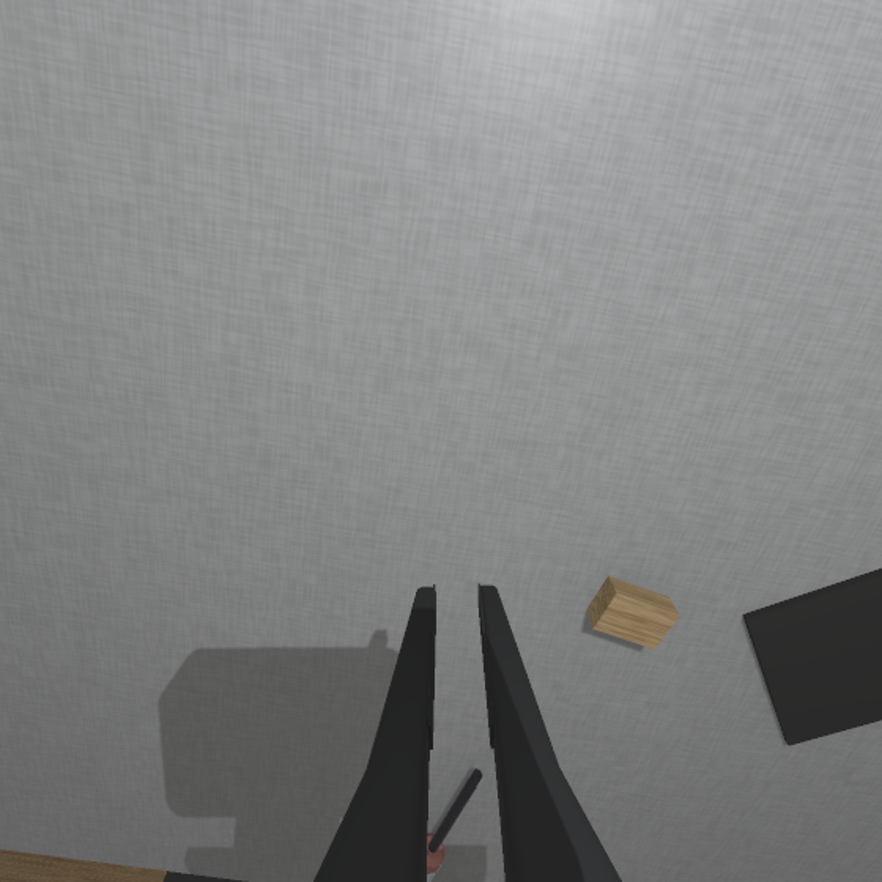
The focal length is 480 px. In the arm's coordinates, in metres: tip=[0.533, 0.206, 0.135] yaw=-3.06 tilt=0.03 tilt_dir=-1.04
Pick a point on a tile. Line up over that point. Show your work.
Tile: pixel (822, 657)
Going straight down, the gripper lands at: (455, 452)
Offset right in the picture ≈ 0.182 m
Offset up in the picture ≈ -0.117 m
Picture right, in the arm's axes = (cos(yaw), sin(yaw)) = (cos(-3.06), sin(-3.06)) = (-0.997, -0.082)
Picture up, in the arm's axes = (-sin(yaw), cos(yaw)) = (0.082, -0.997)
Move = offset right × picture right + offset up × picture up = 0.182 × (-0.997, -0.082) + (-0.117) × (0.082, -0.997) = (-0.191, 0.102) m
New position = tip + move = (0.533, 0.206) + (-0.191, 0.102) = (0.342, 0.308) m
Distance to move = √((-0.191)² + 0.102²) = 0.217 m
Already lined up (within 0.02 m)? 0.217 ≥ 0.02, so no
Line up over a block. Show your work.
Block: pixel (632, 613)
Going straight down, the gripper lands at: (455, 452)
Offset right in the picture ≈ 0.080 m
Offset up in the picture ≈ -0.079 m
Picture right, in the arm's axes = (cos(yaw), sin(yaw)) = (cos(-3.06), sin(-3.06)) = (-0.997, -0.082)
Picture up, in the arm's axes = (-sin(yaw), cos(yaw)) = (0.082, -0.997)
Move = offset right × picture right + offset up × picture up = 0.080 × (-0.997, -0.082) + (-0.079) × (0.082, -0.997) = (-0.086, 0.072) m
New position = tip + move = (0.533, 0.206) + (-0.086, 0.072) = (0.447, 0.278) m
Distance to move = √((-0.086)² + 0.072²) = 0.112 m
Already lined up (within 0.02 m)? 0.112 ≥ 0.02, so no
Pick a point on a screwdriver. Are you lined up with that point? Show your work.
Screwdriver: pixel (435, 841)
Going straight down, the gripper lands at: (455, 452)
Offset right in the picture ≈ -0.020 m
Offset up in the picture ≈ -0.253 m
Picture right, in the arm's axes = (cos(yaw), sin(yaw)) = (cos(-3.06), sin(-3.06)) = (-0.997, -0.082)
Picture up, in the arm's axes = (-sin(yaw), cos(yaw)) = (0.082, -0.997)
Move = offset right × picture right + offset up × picture up = -0.020 × (-0.997, -0.082) + (-0.253) × (0.082, -0.997) = (-0.001, 0.254) m
New position = tip + move = (0.533, 0.206) + (-0.001, 0.254) = (0.532, 0.460) m
Distance to move = √((-0.001)² + 0.254²) = 0.254 m
Lined up (within 0.02 m)? 0.254 ≥ 0.02, so no
